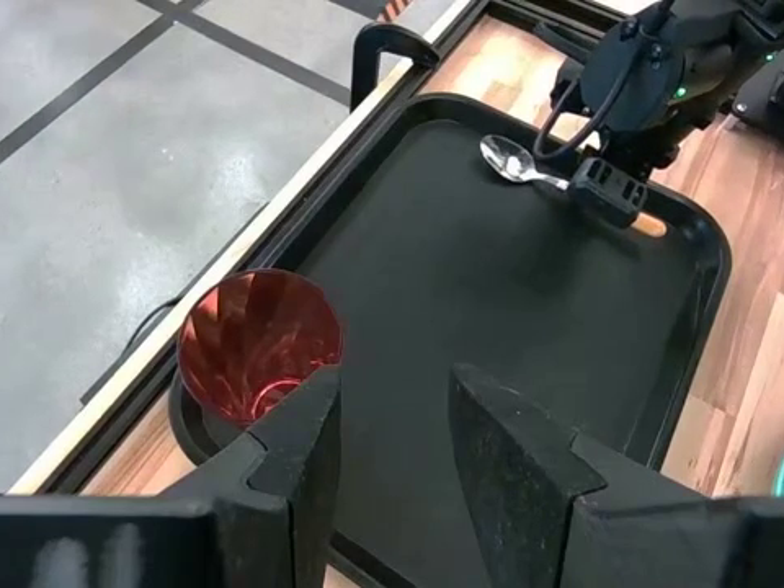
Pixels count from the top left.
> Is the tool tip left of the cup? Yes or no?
No.
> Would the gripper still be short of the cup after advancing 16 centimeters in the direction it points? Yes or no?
Yes.
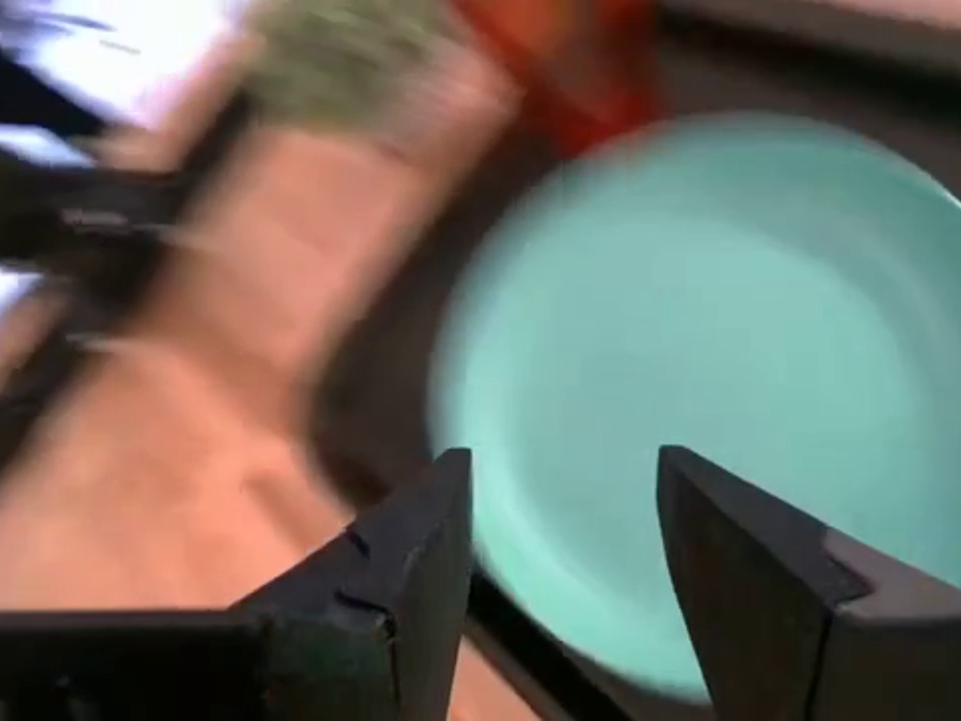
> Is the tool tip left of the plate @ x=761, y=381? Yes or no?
Yes.
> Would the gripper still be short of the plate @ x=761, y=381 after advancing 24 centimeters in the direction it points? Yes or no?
No.
